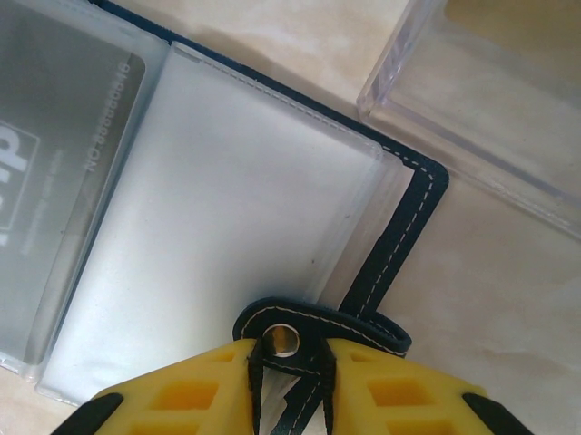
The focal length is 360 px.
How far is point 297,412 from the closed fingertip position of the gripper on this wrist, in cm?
1.8

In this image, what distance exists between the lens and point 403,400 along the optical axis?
0.072 metres

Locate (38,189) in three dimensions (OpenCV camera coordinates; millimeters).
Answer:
(-65, -8, 90)

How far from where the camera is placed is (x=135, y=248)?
0.294 ft

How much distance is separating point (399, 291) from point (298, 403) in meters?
0.041

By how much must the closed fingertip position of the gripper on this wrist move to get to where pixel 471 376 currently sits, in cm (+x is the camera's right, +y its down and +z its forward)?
(4.9, 0.7, 0.3)

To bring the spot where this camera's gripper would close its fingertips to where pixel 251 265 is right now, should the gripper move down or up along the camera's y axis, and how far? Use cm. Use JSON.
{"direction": "up", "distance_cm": 2.4}

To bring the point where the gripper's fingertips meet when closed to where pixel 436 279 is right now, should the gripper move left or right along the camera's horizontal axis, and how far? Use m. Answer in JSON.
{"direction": "right", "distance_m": 0.038}

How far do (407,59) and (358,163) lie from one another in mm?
30

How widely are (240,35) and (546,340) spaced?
0.375ft

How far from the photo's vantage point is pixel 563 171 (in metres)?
0.089

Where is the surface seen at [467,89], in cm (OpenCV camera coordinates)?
(4.4, -3.3, 8.9)

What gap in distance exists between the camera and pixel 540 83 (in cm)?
8.7

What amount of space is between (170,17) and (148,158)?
0.041 m

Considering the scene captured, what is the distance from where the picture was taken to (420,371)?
0.071 meters

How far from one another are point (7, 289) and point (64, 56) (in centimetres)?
6.2

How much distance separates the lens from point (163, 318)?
0.092m

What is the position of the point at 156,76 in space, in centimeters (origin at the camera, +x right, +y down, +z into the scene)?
(-3.2, -3.5, 8.6)

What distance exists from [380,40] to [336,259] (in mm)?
57

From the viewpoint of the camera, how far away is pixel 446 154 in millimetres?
91

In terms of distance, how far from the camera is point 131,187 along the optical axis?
0.088m

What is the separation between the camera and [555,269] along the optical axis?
3.59 inches
